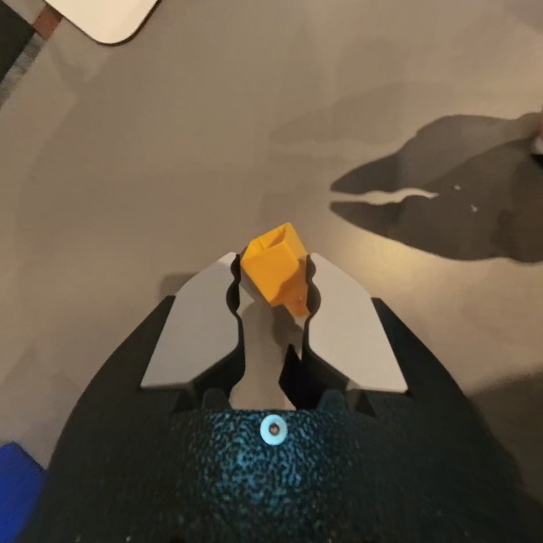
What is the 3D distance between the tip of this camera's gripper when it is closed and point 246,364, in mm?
98

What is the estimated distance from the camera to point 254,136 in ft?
0.606

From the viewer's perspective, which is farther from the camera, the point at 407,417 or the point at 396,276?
the point at 396,276

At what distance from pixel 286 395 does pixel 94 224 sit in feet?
0.716

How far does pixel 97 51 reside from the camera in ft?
0.643

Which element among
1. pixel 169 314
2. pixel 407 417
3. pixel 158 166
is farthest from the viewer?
pixel 158 166

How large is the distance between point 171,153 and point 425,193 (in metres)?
0.205

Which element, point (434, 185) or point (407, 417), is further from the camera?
point (434, 185)

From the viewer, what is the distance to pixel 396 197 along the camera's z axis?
0.573 feet

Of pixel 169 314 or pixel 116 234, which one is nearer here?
pixel 169 314

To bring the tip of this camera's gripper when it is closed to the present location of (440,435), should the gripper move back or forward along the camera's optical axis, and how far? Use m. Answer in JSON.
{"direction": "back", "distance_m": 0.091}

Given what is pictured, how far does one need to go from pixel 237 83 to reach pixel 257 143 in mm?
52

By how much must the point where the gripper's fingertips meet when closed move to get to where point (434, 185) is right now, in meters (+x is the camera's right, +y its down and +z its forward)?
(0.122, -0.056, 0.028)

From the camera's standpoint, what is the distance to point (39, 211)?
7.99 inches

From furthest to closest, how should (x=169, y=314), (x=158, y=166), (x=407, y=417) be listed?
(x=158, y=166) → (x=169, y=314) → (x=407, y=417)

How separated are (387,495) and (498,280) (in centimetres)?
19.7

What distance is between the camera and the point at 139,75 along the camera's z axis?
0.193 meters

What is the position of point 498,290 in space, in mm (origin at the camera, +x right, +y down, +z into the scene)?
(167, 14, 168)

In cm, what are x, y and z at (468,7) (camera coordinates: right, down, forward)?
(14.6, -19.5, 16.8)

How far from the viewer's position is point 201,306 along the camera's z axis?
8.8 centimetres

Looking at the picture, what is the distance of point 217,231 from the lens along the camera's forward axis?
0.618 ft

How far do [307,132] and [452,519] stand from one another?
20.8 cm

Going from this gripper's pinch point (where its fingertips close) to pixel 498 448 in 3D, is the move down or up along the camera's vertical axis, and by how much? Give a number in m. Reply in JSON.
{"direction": "down", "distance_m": 0.139}

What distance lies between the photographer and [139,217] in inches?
7.65

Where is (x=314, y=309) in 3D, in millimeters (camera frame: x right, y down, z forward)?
(19, 17, 99)

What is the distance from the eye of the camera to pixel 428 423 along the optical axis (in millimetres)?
54

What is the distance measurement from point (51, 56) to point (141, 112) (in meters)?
0.099
